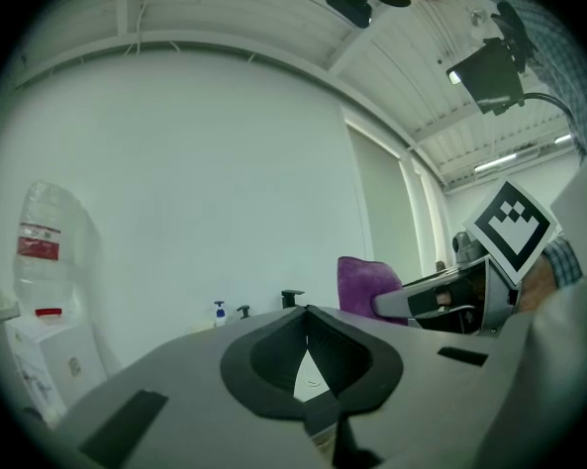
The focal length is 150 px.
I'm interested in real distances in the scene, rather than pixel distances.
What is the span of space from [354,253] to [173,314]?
38.62 inches

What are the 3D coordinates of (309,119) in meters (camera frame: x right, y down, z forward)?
(0.104, -0.799, 0.873)

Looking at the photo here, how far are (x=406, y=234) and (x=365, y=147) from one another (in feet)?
3.409

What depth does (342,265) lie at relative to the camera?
193 millimetres

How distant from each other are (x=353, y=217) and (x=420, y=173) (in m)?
1.912

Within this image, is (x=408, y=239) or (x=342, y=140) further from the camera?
(x=408, y=239)

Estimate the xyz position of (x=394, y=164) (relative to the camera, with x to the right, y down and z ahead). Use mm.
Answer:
(1231, -855, 1507)

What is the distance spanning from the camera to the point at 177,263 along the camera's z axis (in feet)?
1.669

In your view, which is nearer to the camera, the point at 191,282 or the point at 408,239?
the point at 191,282

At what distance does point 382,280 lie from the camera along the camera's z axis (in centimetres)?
16.7

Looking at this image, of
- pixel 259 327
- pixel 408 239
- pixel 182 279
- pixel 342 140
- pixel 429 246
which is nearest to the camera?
pixel 259 327

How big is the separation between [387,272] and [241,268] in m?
0.567

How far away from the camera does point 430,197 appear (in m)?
1.834

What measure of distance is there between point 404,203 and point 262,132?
5.476 ft

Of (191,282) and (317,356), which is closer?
(317,356)

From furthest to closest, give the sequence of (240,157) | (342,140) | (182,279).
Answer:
(342,140), (240,157), (182,279)

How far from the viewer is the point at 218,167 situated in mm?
612

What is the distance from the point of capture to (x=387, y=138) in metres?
1.298

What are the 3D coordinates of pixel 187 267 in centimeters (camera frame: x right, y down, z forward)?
(-42.4, 13.4, 52.5)

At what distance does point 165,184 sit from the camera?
1.679ft

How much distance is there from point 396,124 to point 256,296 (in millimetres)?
2050

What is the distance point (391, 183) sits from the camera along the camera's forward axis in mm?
1395

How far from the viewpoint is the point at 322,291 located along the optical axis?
2.510ft
